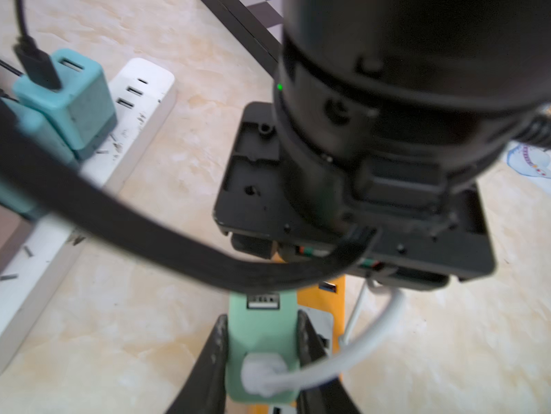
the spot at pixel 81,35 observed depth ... 21 cm.
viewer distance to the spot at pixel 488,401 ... 23 cm.
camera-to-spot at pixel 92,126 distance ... 13 cm.
